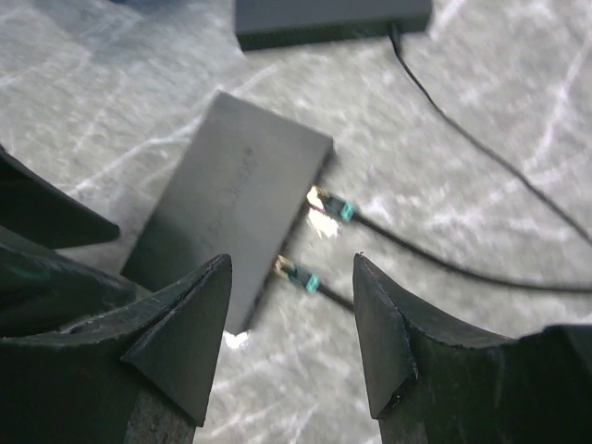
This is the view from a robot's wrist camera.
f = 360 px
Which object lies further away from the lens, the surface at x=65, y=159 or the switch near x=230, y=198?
the surface at x=65, y=159
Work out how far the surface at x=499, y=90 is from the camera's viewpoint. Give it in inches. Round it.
11 in
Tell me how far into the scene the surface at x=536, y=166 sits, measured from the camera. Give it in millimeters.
274 mm
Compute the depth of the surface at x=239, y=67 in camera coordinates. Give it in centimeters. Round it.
31 cm
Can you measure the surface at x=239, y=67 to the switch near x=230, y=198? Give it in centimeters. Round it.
13 cm
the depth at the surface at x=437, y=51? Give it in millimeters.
299 mm
